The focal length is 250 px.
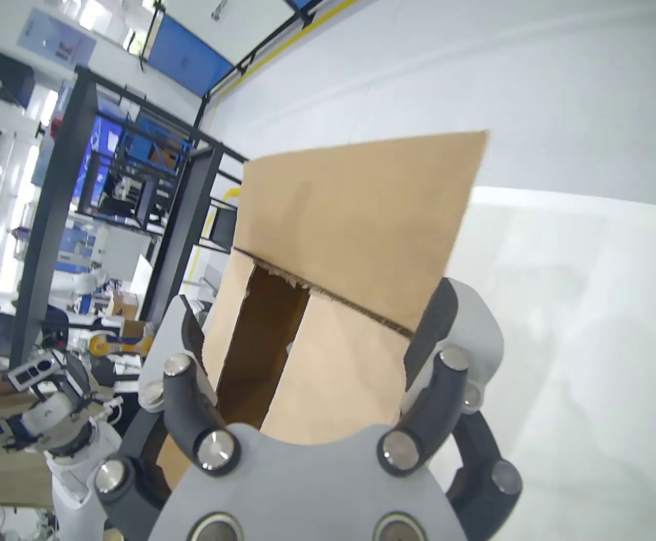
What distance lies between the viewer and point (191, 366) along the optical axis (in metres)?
0.077

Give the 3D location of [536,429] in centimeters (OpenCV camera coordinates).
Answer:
(19.8, 14.7, 21.3)

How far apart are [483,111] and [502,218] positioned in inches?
40.13

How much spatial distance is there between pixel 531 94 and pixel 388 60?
90.0cm

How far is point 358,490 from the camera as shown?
5.1cm

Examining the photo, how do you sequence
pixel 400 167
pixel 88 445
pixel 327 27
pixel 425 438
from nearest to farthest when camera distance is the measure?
pixel 425 438, pixel 400 167, pixel 88 445, pixel 327 27

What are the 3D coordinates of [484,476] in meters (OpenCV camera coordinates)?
(0.043, 0.054, 0.061)

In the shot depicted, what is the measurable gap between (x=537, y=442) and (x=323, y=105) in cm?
203.4

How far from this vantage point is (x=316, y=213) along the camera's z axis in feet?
0.730

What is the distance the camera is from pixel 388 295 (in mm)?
166

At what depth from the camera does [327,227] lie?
0.212 metres

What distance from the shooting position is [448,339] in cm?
7.7

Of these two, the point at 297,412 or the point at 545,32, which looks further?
the point at 545,32

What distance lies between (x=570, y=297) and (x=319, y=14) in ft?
10.270

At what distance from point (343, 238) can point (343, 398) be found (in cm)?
11.9

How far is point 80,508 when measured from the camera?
35.6 centimetres

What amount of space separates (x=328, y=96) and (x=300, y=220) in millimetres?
1903

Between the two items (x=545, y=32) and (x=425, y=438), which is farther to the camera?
(x=545, y=32)

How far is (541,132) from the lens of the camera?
0.796m

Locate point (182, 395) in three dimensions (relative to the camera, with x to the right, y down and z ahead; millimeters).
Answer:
(-39, 36, 69)

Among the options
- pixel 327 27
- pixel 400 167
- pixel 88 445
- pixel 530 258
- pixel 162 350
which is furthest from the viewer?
pixel 327 27

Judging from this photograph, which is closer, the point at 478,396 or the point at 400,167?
the point at 478,396

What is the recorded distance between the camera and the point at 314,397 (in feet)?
0.645
